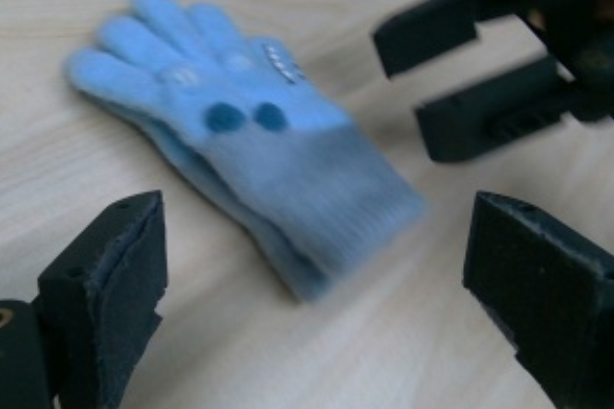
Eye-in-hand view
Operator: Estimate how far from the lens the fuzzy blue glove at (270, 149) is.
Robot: 6.2 in
